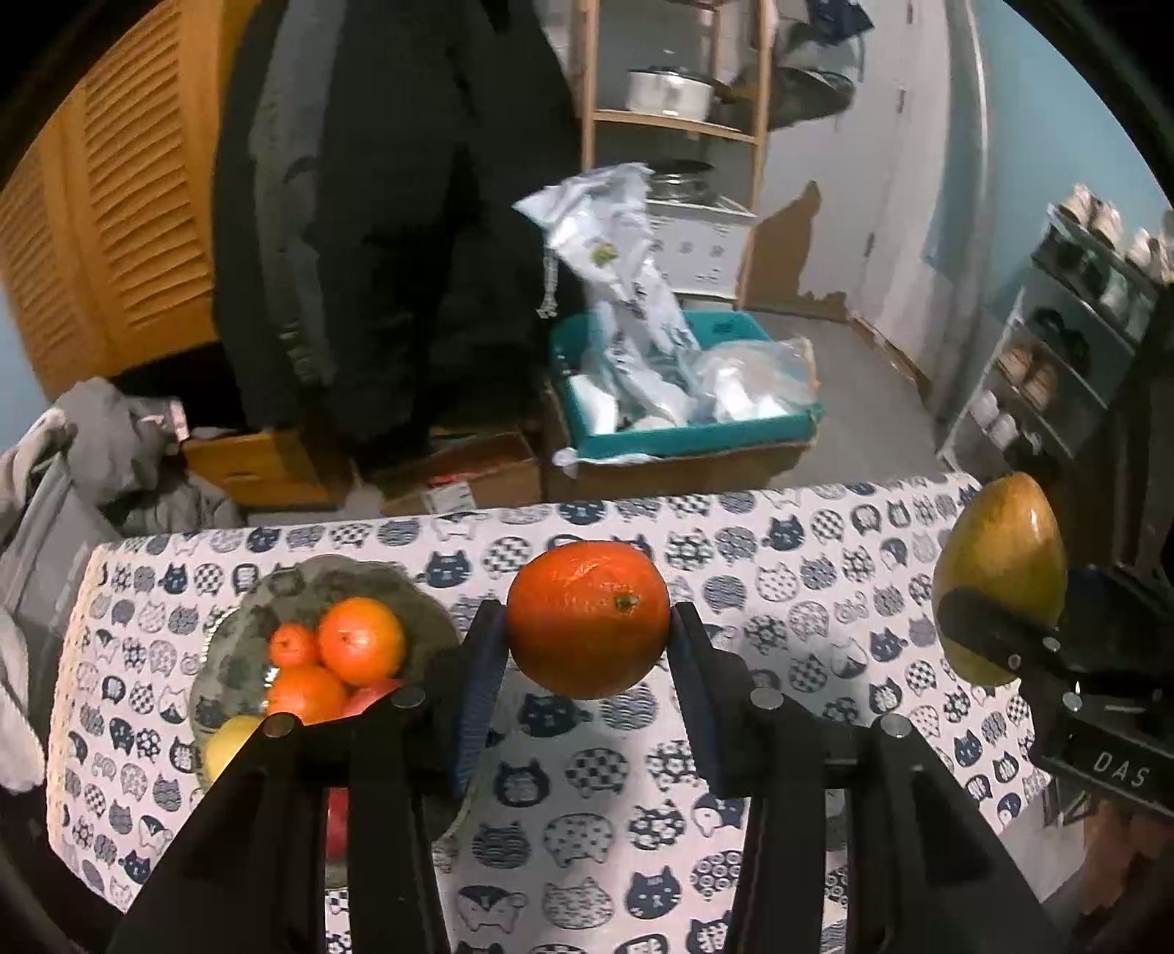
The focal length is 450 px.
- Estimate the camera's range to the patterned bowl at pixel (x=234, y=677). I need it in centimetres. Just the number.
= 27.5
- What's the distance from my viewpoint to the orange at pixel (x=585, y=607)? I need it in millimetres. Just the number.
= 103
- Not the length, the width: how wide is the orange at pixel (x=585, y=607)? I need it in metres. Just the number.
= 0.040
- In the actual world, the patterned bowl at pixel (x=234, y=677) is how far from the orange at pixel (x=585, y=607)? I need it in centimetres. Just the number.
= 36.8
